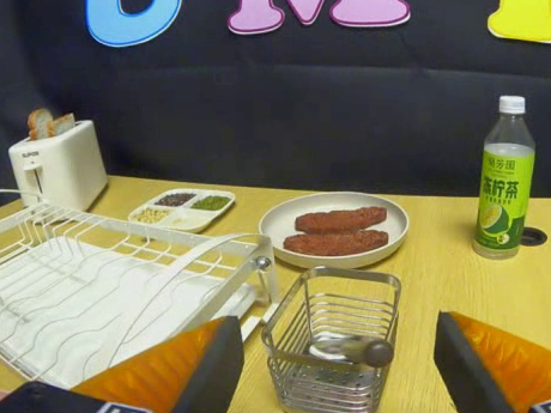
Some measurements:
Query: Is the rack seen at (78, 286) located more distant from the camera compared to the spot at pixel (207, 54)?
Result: No
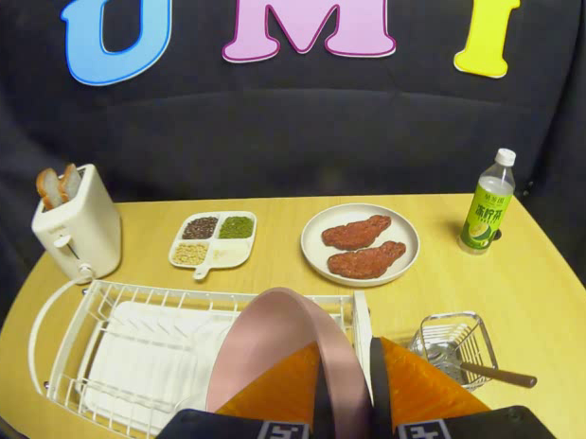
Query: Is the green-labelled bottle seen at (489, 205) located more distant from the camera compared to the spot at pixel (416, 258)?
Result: No
